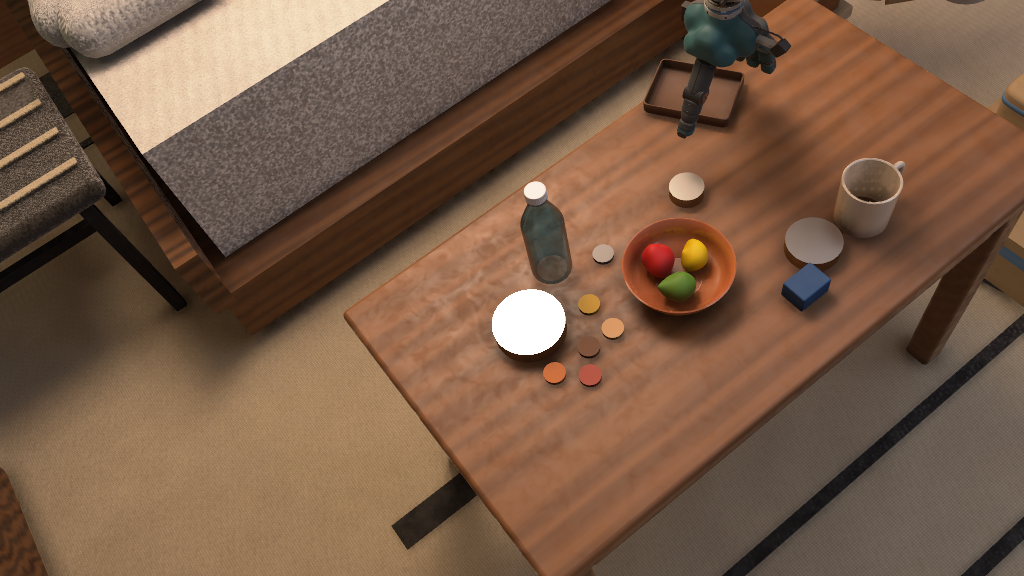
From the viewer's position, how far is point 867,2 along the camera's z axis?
2.63 meters

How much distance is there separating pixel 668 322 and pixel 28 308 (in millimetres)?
2025

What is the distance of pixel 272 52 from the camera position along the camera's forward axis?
1962 millimetres

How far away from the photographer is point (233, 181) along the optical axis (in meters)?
2.06

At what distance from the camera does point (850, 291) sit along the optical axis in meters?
1.37

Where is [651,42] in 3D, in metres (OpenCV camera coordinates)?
(0.409, -0.720, 2.541)

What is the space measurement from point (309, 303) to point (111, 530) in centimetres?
74.6

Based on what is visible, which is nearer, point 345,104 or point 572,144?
point 345,104

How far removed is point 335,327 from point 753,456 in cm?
112.3

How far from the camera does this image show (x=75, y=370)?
7.873 feet

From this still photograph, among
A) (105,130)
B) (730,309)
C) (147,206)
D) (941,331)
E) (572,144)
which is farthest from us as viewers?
(572,144)

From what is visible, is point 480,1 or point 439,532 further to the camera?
point 480,1

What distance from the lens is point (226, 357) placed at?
234.3 cm

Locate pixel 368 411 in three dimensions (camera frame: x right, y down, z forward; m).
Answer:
(-0.363, 0.312, 2.192)

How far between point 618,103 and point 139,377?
156.4cm

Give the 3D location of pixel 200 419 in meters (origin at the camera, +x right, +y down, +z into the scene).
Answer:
(-0.811, 0.343, 2.257)

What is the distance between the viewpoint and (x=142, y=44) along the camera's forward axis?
2050mm

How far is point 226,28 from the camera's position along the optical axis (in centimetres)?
203.1

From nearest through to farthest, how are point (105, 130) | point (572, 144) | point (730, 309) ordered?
point (730, 309) → point (105, 130) → point (572, 144)

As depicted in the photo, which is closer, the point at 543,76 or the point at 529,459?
the point at 529,459

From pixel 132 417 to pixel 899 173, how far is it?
76.21 inches

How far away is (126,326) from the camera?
8.036 feet

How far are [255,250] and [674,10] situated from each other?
53.58 inches
